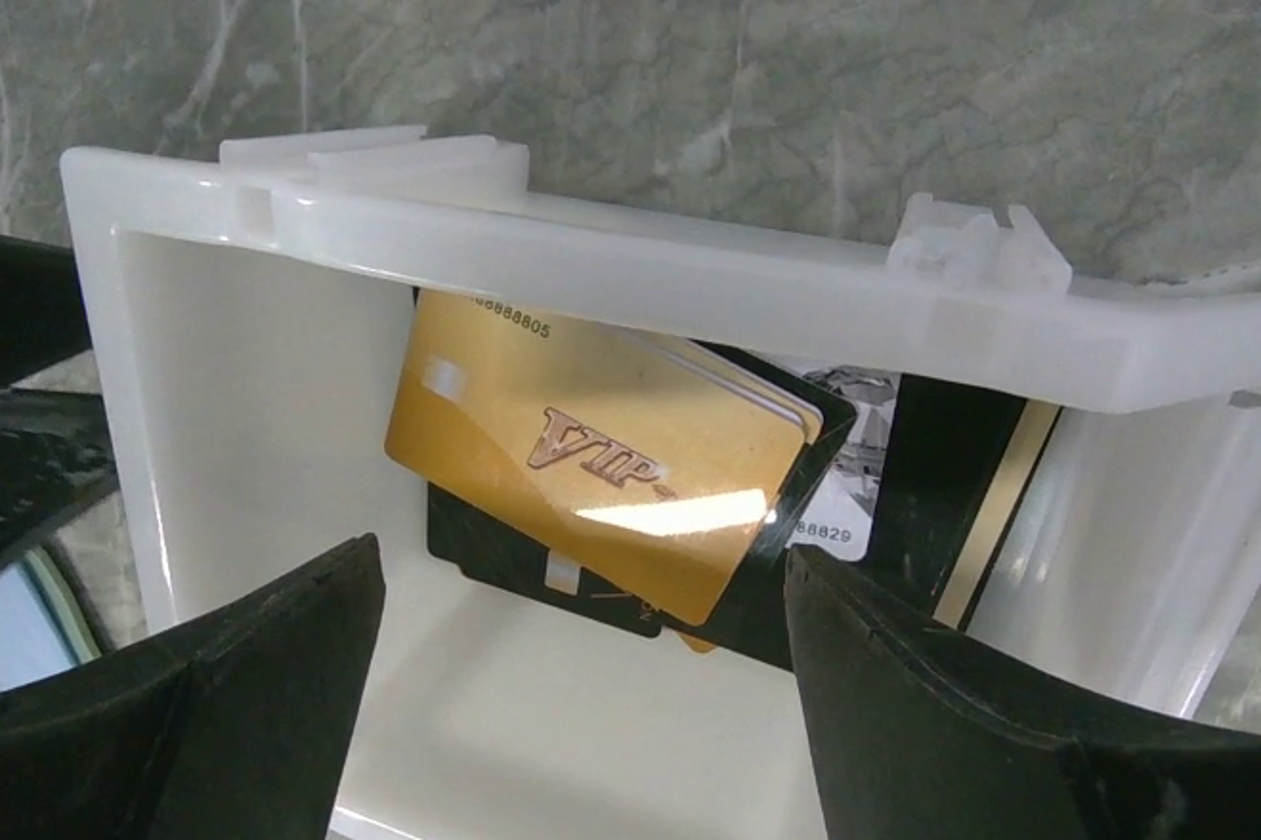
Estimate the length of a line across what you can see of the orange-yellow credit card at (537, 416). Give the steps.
Real size ~ 8.6 cm
Endpoints: (407, 352), (759, 525)
Apparent size = sqrt((759 - 407)**2 + (525 - 352)**2) = 392 px
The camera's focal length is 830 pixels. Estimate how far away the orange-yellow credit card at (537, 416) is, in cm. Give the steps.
Depth = focal length * real size / apparent size = 830 * 8.6 / 392 = 18.2 cm
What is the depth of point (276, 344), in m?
0.151
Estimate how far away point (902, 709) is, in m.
0.088
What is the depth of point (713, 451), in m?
0.172
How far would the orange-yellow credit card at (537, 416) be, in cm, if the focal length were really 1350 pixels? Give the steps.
Depth = focal length * real size / apparent size = 1350 * 8.6 / 392 = 29.6 cm
